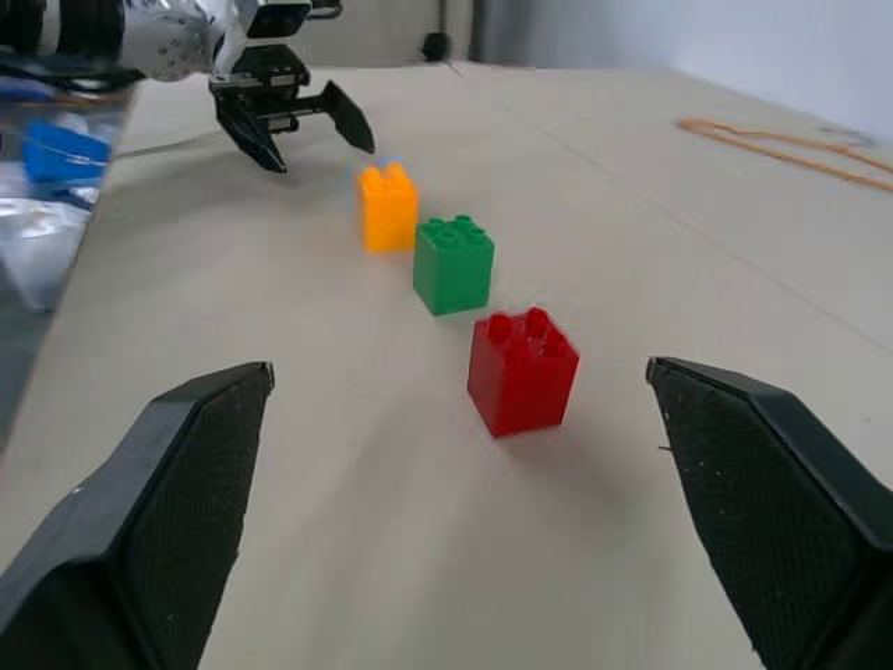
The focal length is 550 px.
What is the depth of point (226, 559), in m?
0.079
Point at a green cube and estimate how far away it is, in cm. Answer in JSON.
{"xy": [454, 251], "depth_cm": 26.6}
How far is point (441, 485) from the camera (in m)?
0.209
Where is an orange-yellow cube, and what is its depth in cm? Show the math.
Location: (385, 191)
Edge pixels: (384, 169), (392, 251)
Apparent size = sqrt((392 - 384)^2 + (251 - 169)^2) = 82 px
True size ≈ 4.9 cm
Distance from the camera = focal length * true size / apparent size = 550 * 4.9 / 82 = 32.9 cm
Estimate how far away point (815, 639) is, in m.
0.062
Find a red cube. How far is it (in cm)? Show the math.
Location: (525, 362)
Edge pixels: (512, 316), (534, 428)
Apparent size = sqrt((534 - 512)^2 + (428 - 316)^2) = 114 px
True size ≈ 4.5 cm
Distance from the camera = focal length * true size / apparent size = 550 * 4.5 / 114 = 21.7 cm
